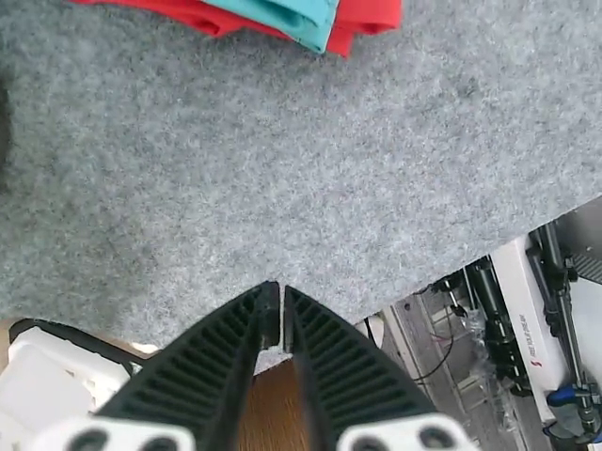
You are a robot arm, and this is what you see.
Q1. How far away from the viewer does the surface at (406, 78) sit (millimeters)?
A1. 228

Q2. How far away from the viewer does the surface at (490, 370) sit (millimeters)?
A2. 1220

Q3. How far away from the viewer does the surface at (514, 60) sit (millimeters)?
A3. 240

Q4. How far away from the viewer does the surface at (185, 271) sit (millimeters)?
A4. 225

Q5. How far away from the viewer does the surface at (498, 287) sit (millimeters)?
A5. 1052

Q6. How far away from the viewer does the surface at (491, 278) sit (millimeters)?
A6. 1037

